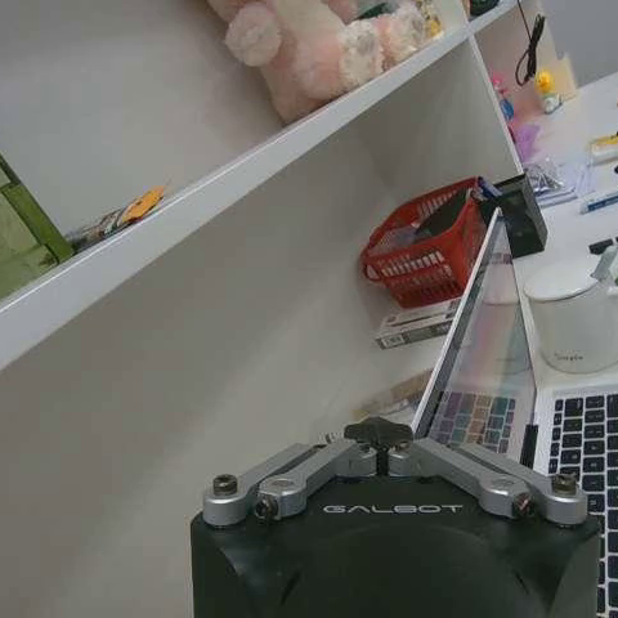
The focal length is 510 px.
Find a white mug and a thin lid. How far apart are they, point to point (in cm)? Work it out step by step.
White mug: pixel (585, 327), depth ≈ 49.1 cm
Thin lid: pixel (564, 280), depth ≈ 50.7 cm
Gap in the image plane ≈ 4.9 cm
Depth gap = 50.7 − 49.1 = 1.6 cm
Straight-line distance = √(gap in the image plane² + depth gap²) = √(4.9² + 1.6²) = 5.2 cm
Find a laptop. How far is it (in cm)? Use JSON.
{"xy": [616, 437], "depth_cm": 42.2}
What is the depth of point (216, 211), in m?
0.285
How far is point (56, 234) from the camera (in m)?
0.316
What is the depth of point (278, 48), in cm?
60.3
